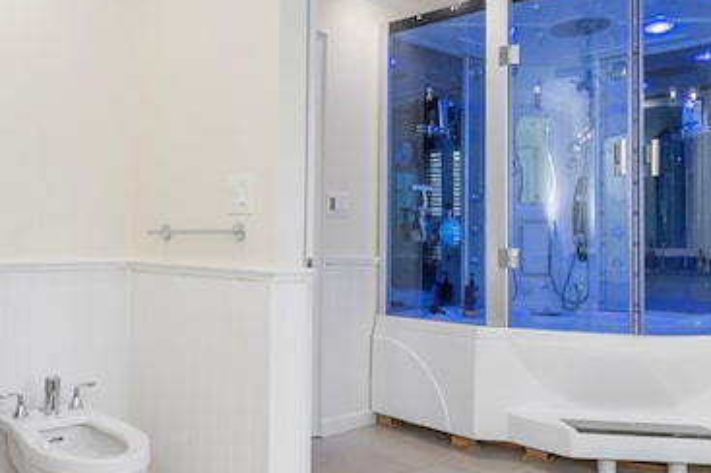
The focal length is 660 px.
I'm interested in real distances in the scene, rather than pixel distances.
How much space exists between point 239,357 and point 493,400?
1.63m

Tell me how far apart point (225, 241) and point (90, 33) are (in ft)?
3.53

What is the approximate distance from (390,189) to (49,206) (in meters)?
2.01

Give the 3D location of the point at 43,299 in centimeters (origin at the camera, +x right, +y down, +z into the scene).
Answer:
(-121, 25, 241)

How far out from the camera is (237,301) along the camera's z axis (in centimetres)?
217

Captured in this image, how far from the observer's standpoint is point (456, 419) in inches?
135

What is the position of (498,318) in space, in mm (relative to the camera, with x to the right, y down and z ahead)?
(694, 411, 3399)

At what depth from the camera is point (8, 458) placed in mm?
2309

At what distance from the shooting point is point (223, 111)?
90.5 inches

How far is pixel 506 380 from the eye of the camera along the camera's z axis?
11.0 ft

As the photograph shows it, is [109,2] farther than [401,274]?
No

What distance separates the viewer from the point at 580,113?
349 cm

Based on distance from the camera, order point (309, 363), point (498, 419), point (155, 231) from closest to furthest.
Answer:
1. point (309, 363)
2. point (155, 231)
3. point (498, 419)

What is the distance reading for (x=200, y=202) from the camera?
7.81ft

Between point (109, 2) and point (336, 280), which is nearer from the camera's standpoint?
point (109, 2)

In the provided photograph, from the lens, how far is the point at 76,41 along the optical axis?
2.51m

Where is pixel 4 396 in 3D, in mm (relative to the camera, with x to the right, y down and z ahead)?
(-1280, 586, 2247)

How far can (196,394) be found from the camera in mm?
2315

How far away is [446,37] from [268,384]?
241 centimetres

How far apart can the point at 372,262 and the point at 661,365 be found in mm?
1484

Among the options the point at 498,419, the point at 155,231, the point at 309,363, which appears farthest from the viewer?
the point at 498,419

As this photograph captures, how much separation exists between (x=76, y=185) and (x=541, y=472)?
2.43 metres

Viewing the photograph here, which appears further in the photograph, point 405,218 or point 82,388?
point 405,218
